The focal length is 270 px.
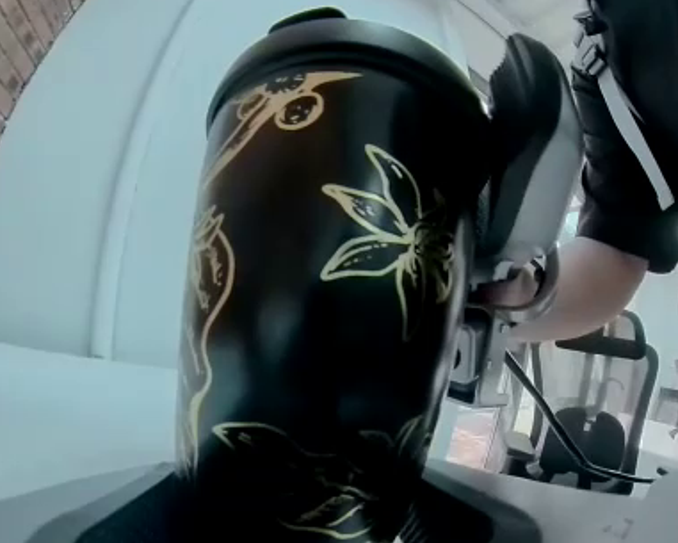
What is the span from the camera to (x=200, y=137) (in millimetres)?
551

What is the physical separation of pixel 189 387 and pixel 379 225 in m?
0.070

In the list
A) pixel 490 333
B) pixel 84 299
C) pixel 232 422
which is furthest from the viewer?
pixel 84 299

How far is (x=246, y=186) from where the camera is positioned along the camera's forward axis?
0.068 m

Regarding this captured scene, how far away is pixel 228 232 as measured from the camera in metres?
0.067

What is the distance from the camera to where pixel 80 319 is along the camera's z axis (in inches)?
14.99

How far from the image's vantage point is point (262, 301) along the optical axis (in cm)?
6.2

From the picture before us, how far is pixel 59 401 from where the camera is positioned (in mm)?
187

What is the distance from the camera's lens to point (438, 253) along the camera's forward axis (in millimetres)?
75

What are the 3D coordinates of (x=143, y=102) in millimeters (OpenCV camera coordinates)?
(-421, -420, 496)

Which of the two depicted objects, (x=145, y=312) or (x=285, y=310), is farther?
(x=145, y=312)

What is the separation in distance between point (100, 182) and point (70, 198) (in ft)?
0.246

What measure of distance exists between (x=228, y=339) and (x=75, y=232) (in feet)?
2.020

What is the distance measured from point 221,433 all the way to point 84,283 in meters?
0.580

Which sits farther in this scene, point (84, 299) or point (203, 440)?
point (84, 299)

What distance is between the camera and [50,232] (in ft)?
1.236

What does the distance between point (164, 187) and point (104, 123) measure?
0.760 ft

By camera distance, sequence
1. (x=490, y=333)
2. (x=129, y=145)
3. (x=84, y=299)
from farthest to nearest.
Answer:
(x=129, y=145), (x=84, y=299), (x=490, y=333)

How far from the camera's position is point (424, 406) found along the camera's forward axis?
0.072 metres

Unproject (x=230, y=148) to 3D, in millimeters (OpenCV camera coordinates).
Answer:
(-30, -37, 73)

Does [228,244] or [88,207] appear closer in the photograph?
[228,244]

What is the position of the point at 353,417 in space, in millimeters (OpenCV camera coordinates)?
(5, 36, 61)

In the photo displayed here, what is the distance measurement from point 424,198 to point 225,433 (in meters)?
0.083
